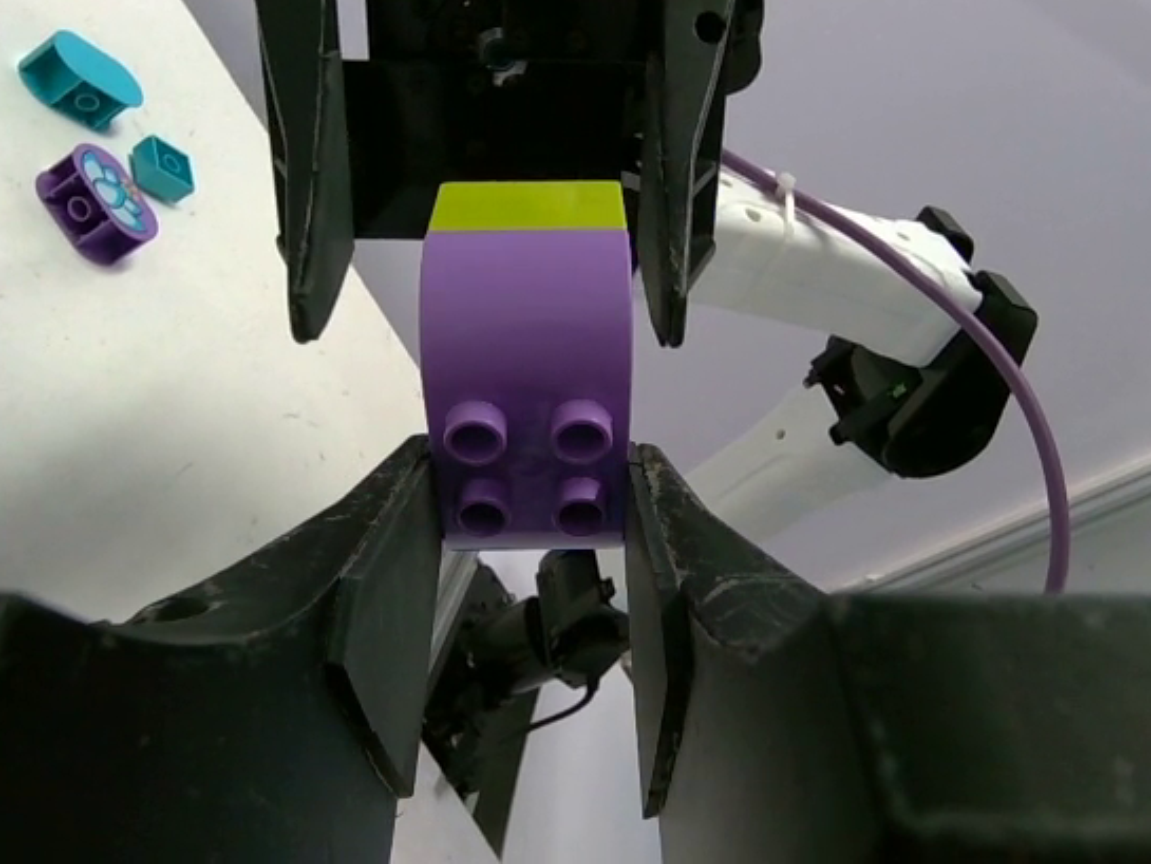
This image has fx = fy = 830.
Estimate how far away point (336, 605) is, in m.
0.08
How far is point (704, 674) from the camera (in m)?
0.06
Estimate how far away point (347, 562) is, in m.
0.09
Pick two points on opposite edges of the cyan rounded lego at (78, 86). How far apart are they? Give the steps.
True span ≈ 4.8 cm
Edge pixels: (61, 112), (102, 51)
Apparent span = √((102 − 61)² + (112 − 51)²) = 73 px
